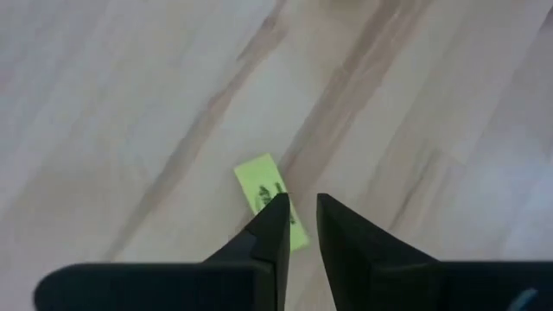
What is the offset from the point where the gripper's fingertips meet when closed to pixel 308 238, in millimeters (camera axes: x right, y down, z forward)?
(5, 22, 33)

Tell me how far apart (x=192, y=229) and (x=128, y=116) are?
62mm

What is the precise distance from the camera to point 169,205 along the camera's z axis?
13.3 centimetres

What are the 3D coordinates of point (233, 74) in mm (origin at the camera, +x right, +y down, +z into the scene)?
(-23, -42, 141)

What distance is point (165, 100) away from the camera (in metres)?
0.135

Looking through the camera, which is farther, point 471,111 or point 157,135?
point 471,111

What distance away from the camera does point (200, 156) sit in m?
0.137

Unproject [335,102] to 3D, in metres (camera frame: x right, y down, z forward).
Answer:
(0.030, -0.029, 0.148)

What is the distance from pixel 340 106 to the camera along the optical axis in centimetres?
14.9

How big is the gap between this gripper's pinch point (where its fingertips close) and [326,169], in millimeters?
41

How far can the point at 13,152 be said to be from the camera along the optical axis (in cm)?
12.5

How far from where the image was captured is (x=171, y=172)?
134 mm

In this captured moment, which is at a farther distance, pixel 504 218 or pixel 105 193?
pixel 504 218

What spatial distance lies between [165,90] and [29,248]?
0.093m

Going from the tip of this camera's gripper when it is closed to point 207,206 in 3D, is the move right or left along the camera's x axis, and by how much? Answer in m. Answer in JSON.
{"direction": "left", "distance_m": 0.045}

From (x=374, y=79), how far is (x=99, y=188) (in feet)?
0.488

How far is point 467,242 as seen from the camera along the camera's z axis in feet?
0.510

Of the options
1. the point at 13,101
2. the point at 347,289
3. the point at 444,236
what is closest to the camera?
the point at 347,289

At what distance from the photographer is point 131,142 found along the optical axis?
132 mm

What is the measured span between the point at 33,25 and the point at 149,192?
0.307 ft

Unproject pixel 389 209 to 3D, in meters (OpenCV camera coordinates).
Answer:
(0.059, 0.028, 0.150)

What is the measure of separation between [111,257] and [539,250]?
232 millimetres

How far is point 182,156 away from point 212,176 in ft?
0.057

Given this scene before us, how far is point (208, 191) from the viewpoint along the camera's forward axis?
0.136 meters

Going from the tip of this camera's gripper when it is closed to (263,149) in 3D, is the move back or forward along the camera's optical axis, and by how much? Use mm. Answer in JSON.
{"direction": "forward", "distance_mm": 32}

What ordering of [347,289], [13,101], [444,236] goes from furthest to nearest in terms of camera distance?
1. [444,236]
2. [13,101]
3. [347,289]

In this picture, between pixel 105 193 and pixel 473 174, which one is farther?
pixel 473 174
